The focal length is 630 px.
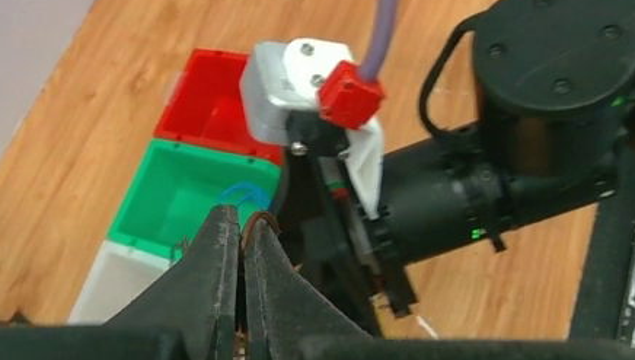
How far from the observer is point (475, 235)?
31.2cm

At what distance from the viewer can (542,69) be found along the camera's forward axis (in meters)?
0.24

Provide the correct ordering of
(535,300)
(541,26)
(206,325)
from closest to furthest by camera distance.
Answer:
(206,325)
(541,26)
(535,300)

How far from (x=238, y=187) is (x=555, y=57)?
48.7cm

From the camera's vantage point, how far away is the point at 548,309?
59.0cm

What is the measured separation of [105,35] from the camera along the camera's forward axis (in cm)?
86.3

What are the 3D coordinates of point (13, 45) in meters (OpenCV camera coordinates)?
(-0.403, -0.177, 0.785)

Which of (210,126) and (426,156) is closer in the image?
(426,156)

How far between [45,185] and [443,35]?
0.52 m

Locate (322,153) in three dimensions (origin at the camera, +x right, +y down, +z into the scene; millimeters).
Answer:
(1, -12, 277)

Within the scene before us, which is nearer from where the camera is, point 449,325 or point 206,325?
point 206,325

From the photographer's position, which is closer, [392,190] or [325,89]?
[325,89]

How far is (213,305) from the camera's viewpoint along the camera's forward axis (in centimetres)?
8.9

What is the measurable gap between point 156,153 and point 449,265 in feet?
1.05

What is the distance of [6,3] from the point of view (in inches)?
29.78

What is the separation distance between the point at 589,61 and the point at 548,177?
64 mm

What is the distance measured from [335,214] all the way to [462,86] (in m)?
0.46

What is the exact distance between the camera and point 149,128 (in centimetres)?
77.4

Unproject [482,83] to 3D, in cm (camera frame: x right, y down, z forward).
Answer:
(6.1, -3.6, 24.2)

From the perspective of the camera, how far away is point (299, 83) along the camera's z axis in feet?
0.87

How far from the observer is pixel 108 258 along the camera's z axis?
62.2 cm

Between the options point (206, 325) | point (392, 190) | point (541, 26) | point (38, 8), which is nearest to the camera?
point (206, 325)

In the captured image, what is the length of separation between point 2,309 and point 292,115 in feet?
1.96
